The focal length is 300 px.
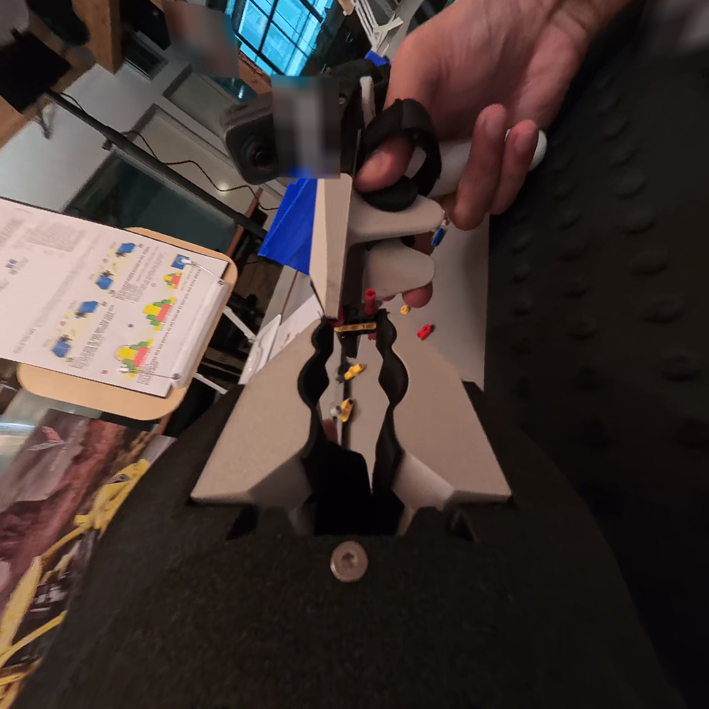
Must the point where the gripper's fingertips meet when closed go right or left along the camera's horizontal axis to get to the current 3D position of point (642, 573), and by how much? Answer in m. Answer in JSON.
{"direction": "right", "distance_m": 0.081}

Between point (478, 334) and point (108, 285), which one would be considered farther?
point (108, 285)

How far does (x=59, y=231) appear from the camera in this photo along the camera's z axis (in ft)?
1.800

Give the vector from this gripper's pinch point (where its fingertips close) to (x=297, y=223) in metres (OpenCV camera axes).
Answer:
(-0.090, -0.193, 0.318)

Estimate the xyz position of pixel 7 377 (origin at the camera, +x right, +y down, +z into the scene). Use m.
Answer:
(-4.228, 0.285, 3.622)

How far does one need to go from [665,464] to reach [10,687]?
0.576 meters

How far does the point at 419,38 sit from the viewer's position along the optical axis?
13.8 cm

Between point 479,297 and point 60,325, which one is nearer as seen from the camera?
point 479,297

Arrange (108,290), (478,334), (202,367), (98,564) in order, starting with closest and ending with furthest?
(98,564) → (478,334) → (108,290) → (202,367)

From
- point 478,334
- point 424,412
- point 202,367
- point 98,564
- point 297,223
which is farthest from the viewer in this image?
point 202,367

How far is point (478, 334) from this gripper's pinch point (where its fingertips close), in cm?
8.9

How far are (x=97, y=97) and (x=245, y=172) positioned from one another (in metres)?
5.514

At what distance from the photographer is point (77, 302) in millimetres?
507

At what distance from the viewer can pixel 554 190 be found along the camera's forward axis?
0.163 metres

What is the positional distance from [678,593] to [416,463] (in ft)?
0.260

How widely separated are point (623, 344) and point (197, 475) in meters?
0.144

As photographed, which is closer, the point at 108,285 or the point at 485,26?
the point at 485,26

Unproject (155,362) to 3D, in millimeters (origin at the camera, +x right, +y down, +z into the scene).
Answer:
(-334, 13, 498)

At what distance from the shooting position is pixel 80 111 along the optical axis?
2.125 feet

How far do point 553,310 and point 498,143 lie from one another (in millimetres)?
90

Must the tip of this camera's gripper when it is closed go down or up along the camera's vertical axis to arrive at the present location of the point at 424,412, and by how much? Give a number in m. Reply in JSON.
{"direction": "down", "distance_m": 0.031}

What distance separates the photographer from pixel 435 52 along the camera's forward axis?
0.457ft

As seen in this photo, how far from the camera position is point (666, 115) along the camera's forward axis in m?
0.131

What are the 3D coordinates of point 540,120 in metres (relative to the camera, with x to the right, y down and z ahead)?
(0.108, -0.135, 0.172)

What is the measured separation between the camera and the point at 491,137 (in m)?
0.149

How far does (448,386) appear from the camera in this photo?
9.4 centimetres

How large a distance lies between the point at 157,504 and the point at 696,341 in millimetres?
157
